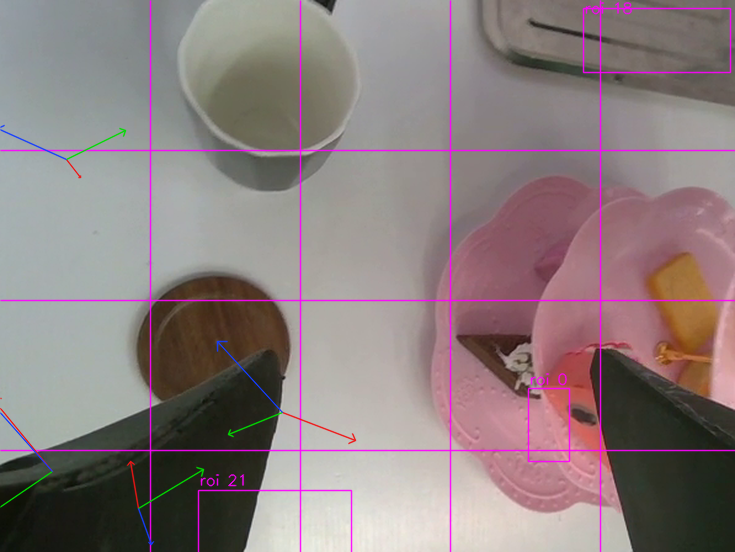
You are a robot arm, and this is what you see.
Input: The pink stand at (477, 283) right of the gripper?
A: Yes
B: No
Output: A
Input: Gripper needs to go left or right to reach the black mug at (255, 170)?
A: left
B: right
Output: A
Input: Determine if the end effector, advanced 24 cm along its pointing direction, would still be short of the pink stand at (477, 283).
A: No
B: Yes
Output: A
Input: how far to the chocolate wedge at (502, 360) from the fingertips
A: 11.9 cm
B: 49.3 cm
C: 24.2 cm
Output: C
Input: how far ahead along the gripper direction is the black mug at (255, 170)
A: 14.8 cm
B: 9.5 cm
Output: A
